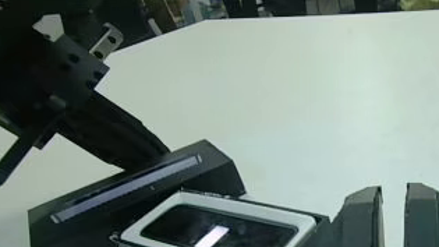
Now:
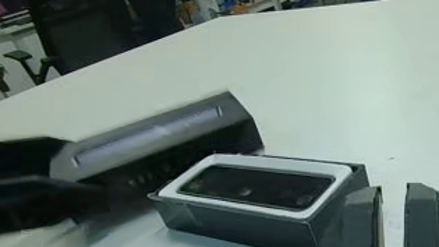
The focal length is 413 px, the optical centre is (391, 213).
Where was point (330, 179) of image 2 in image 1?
[294, 230]
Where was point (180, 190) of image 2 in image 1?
[144, 232]
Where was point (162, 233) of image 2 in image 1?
out of view
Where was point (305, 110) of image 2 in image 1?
[281, 138]
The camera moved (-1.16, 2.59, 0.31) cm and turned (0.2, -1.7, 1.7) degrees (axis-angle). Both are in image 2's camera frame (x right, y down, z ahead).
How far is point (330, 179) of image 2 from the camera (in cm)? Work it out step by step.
Match in image 1: (294, 230)
Lens distortion: small
With the camera's turn undone = (294, 230) rotated by (-0.2, 1.7, -1.7) degrees = (307, 234)
Parallax in y = 234 - 179 = 55 px
Pixels from centre = 234 - 213 = 21 px
Depth = (focal length · move down - pixels from centre · move ahead) / parallax = (413 · 2.59 - 21 · 0.31) / 55 = (1069.67 - 6.51) / 55 = 1063.16 / 55 = 19.3 cm
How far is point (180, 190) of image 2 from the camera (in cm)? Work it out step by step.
Match in image 1: (144, 232)
Lens distortion: small
With the camera's turn undone = (144, 232) rotated by (-0.2, 1.7, -1.7) degrees = (161, 240)
Parallax in y = 240 - 190 = 50 px
Pixels from centre = 240 - 213 = 27 px
Depth = (focal length · move down - pixels from centre · move ahead) / parallax = (413 · 2.59 - 27 · 0.31) / 50 = (1069.67 - 8.37) / 50 = 1061.3 / 50 = 21.2 cm
